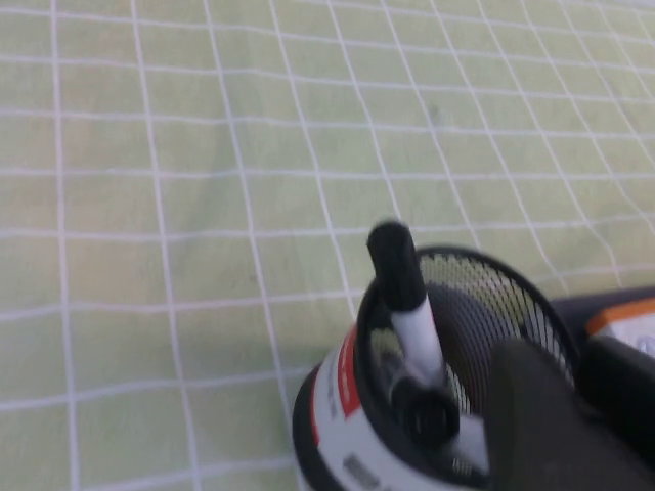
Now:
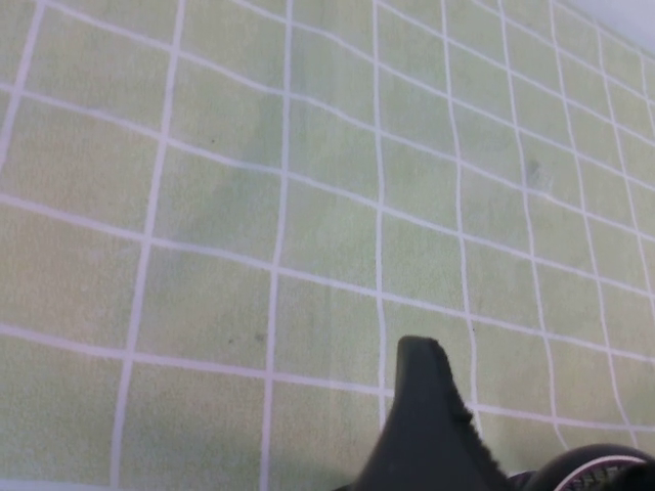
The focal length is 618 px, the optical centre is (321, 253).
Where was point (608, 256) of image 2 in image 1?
[516, 158]
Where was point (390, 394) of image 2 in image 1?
[356, 292]
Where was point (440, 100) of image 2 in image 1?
[348, 87]
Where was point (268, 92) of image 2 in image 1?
[217, 123]
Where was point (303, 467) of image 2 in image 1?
[302, 348]
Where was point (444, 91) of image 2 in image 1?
[349, 80]
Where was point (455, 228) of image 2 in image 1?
[380, 172]
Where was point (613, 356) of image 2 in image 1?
[535, 229]
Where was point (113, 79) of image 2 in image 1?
[113, 148]
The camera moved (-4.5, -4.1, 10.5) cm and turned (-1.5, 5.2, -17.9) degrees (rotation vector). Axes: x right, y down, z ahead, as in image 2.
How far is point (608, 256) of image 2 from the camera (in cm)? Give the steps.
Match in image 1: (516, 158)
Lens distortion: small
With the camera's turn undone = (516, 158) rotated by (1.5, -5.2, 17.9) degrees = (479, 199)
Shift in x = 479 - 608 = -129 px
Pixels from centre = 479 - 321 = 158 px
Depth = (focal length · move right - pixels from centre · move ahead) / shift = (618 · (-4.5) - 158 · 10.5) / (-129) = (-2781 - 1659) / (-129) = -4440 / (-129) = 34.4 cm
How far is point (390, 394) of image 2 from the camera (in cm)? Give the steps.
Match in image 1: (356, 292)
Lens distortion: small
With the camera's turn undone = (356, 292) rotated by (1.5, -5.2, 17.9) degrees = (290, 276)
Shift in y = 276 - 394 = -118 px
Pixels from centre = 276 - 253 = 23 px
Depth = (focal length · move down - pixels from centre · move ahead) / shift = (618 · (-4.1) - 23 · 10.5) / (-118) = (-2533.8 - 241.5) / (-118) = -2775.3 / (-118) = 23.5 cm
